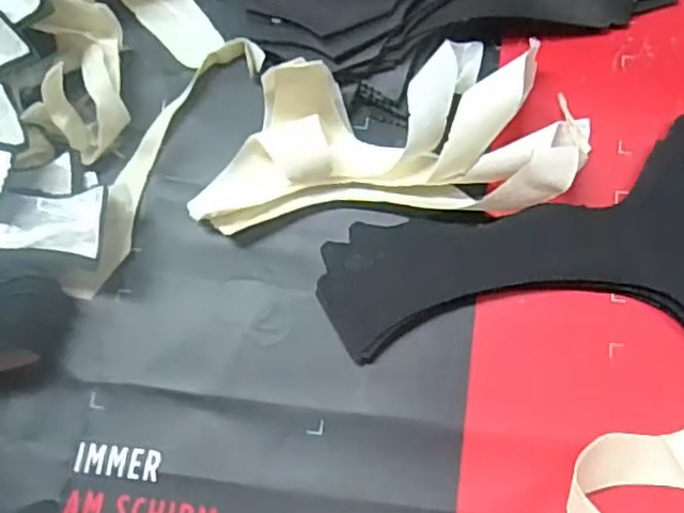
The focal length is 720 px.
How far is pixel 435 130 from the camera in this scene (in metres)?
0.32

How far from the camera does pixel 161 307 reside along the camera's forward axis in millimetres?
331

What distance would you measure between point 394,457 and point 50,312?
161 mm

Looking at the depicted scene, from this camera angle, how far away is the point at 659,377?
295 millimetres

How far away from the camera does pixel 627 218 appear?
309 mm

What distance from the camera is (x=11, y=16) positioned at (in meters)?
0.32

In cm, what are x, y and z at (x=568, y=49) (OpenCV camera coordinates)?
(11.0, -10.0, 34.1)

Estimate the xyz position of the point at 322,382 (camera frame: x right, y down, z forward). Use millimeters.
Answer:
(-8, 54, 310)

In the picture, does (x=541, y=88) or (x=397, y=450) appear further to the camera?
(x=541, y=88)

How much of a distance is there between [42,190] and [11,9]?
0.08 meters

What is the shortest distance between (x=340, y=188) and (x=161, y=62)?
11.4 centimetres

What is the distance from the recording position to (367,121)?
34.2 cm

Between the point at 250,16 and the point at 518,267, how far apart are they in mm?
178

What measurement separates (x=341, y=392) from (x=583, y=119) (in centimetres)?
16.7

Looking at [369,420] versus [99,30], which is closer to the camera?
[369,420]

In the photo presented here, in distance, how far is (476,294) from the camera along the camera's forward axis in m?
0.31

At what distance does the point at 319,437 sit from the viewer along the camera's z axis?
305mm

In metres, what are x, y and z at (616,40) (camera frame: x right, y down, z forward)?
(0.134, -0.106, 0.341)

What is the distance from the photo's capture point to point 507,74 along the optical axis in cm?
31.2

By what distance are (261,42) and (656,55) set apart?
0.19m
